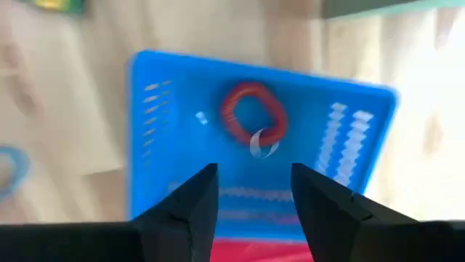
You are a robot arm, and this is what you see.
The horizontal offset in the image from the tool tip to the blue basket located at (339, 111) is 0.069 m to the right.
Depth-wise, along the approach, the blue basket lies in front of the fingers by 0.080 m.
